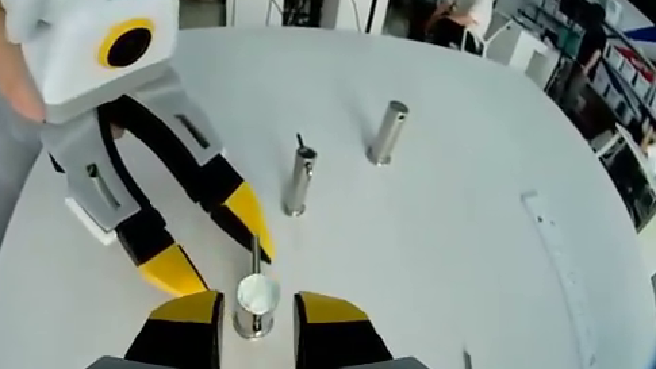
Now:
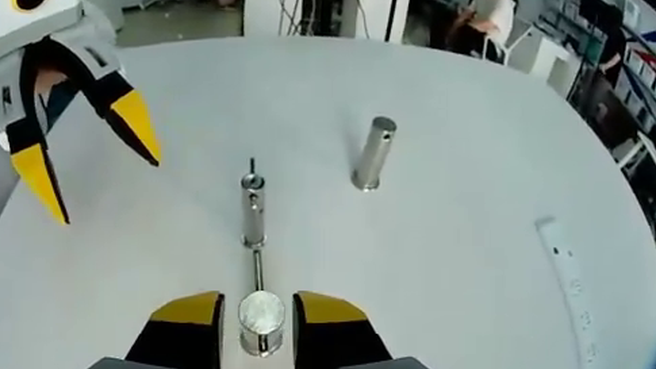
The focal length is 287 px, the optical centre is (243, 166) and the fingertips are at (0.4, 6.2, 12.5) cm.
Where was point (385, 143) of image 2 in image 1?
[399, 124]
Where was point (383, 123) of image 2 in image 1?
[397, 106]
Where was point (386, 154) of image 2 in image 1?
[398, 133]
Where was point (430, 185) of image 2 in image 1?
[432, 162]
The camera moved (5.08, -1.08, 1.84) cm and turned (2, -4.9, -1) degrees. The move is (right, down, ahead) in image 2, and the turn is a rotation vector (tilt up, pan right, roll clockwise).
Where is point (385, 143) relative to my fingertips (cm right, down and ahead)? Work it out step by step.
In image 1: (399, 124)
Lens distortion: too large to triangulate
Depth ≈ 19.8 cm
Right of the camera ≈ 10.7 cm
Down from the camera ≈ -1.7 cm
From the fingertips = (right, down, depth) - fingertips = (10.7, -1.7, 19.8) - (0.4, 6.2, 12.5) = (10.3, -7.9, 7.3) cm
Between the fingers? no
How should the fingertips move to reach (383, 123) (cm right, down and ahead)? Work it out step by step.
In image 1: (397, 106)
Lens distortion: too large to triangulate
Depth ≈ 19.6 cm
Right of the camera ≈ 10.5 cm
Down from the camera ≈ -3.2 cm
From the fingertips = (right, down, depth) - fingertips = (10.5, -3.2, 19.6) - (0.4, 6.2, 12.5) = (10.1, -9.4, 7.1) cm
Between the fingers? no
